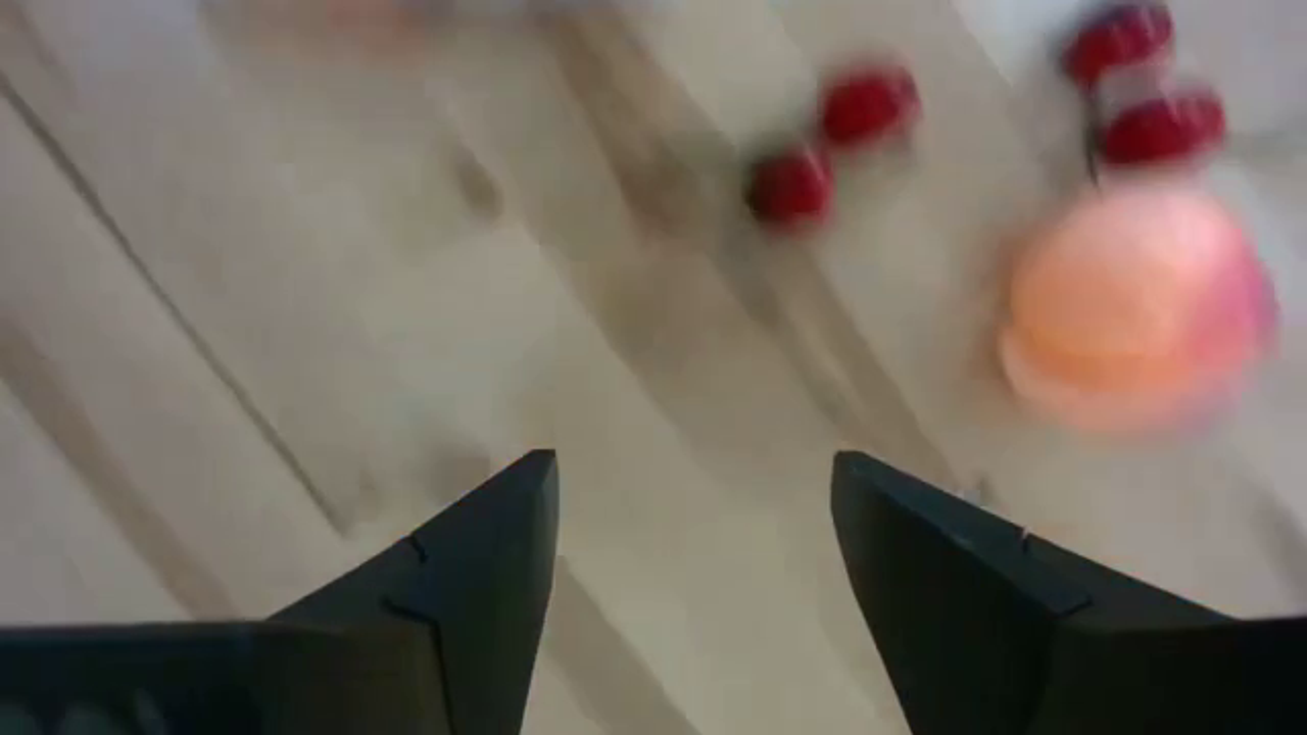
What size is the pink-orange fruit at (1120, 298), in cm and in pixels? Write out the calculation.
Physical size ≈ 5.6 cm
Endpoints: (1066, 211), (1192, 412)
Size in the image = sqrt((1192 - 1066)^2 + (412 - 211)^2) = 237 px
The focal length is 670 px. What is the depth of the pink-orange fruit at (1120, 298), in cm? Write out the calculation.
Distance = focal length * physical size / size in the image = 670 * 5.6 / 237 = 15.8 cm
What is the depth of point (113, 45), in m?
0.170
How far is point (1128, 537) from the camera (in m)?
0.193
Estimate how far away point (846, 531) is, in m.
0.103
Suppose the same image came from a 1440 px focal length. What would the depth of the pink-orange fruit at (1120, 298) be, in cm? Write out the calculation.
Distance = focal length * physical size / size in the image = 1440 * 5.6 / 237 = 34.0 cm
